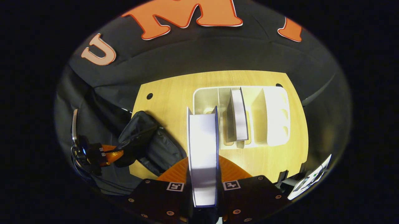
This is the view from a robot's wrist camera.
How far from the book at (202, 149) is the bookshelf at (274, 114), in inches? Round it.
12 inches

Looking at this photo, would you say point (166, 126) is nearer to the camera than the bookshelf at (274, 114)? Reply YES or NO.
NO

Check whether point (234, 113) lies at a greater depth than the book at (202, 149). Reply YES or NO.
YES

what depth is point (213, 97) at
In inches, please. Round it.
16 inches

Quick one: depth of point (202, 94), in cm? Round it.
38 centimeters

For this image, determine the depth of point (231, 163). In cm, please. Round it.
11 centimeters

